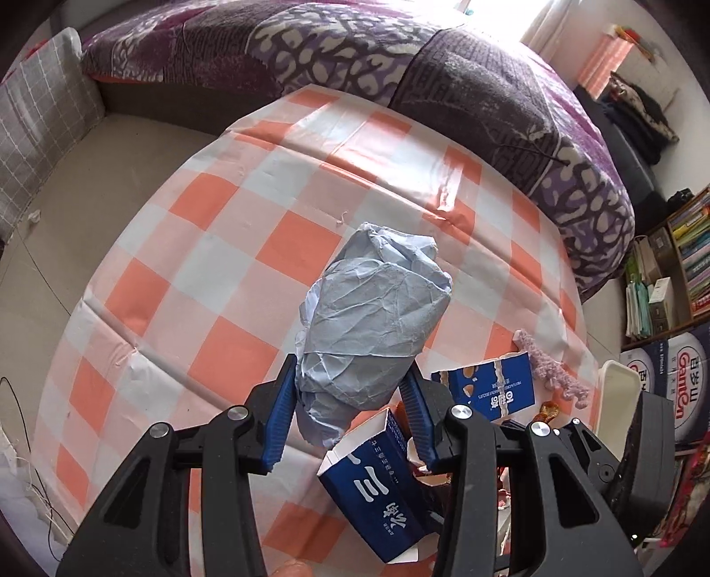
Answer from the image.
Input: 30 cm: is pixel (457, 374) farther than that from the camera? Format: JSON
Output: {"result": false}
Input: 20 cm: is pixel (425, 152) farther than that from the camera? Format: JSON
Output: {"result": true}
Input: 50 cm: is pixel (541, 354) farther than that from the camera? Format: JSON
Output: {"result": false}
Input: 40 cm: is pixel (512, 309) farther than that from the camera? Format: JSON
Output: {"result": false}
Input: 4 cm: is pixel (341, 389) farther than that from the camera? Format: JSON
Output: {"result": true}
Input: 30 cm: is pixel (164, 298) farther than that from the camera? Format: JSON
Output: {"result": false}
